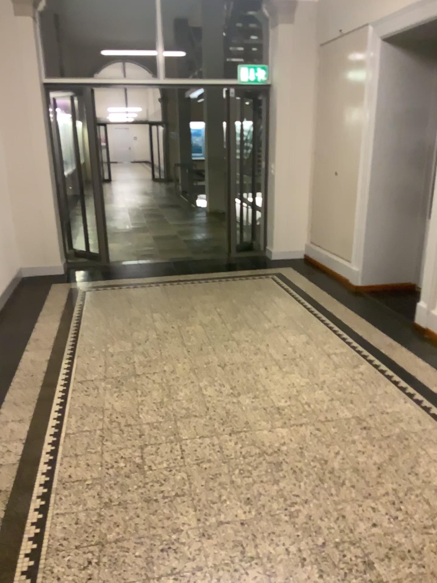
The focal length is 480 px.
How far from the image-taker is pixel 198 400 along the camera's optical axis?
2.91 metres

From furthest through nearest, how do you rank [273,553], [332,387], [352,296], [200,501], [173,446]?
[352,296] → [332,387] → [173,446] → [200,501] → [273,553]

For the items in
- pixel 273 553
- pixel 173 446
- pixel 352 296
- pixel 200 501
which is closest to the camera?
pixel 273 553

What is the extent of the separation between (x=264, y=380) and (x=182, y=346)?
2.62ft

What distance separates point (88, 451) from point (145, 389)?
66 cm

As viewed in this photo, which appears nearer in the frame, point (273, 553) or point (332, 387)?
point (273, 553)

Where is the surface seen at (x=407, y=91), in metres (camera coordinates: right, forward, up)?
(1.77, 4.46, 1.81)

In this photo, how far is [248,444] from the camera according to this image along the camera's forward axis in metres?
2.49

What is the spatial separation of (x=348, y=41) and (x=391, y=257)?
2.22 meters

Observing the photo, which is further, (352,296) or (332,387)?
(352,296)

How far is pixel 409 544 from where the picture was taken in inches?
73.5

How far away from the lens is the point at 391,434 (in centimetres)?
256

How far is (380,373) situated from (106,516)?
1994 millimetres

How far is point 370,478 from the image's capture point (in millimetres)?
2230

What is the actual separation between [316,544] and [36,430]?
5.22 feet

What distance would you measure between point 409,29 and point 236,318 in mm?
2796

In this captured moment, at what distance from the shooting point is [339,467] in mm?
2307

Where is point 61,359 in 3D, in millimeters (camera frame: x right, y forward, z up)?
(-1135, 3477, -543)

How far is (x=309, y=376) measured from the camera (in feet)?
10.5

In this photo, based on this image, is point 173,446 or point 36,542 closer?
point 36,542

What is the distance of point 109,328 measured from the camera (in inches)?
159

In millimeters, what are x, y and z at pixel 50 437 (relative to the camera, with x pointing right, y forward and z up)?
(-900, 2568, -817)

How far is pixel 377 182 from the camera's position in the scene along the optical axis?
4.64 meters
